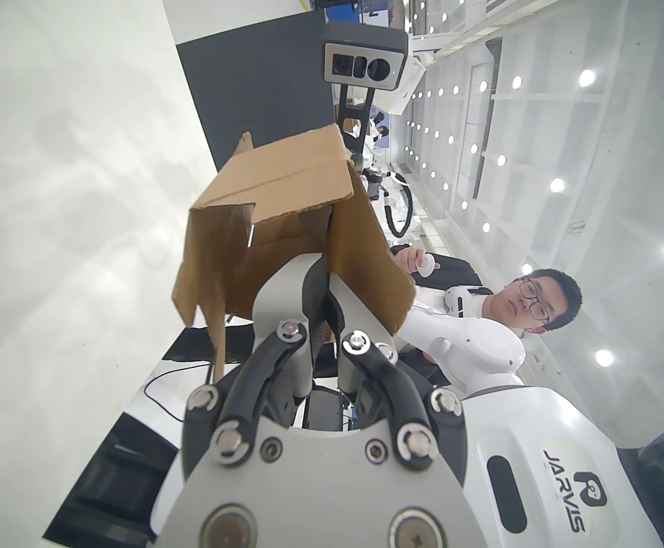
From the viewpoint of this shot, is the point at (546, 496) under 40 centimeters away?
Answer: Yep
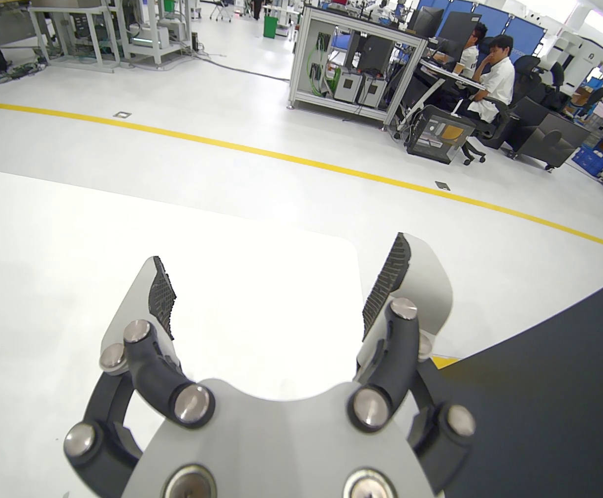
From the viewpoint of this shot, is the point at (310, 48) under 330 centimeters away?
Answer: Yep
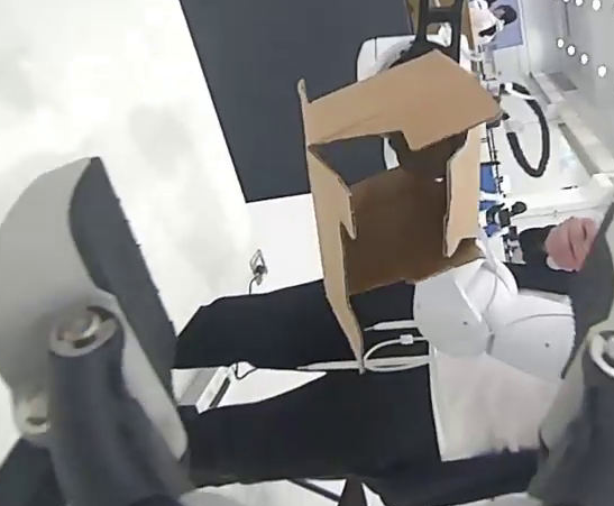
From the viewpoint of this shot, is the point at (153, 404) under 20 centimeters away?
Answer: Yep
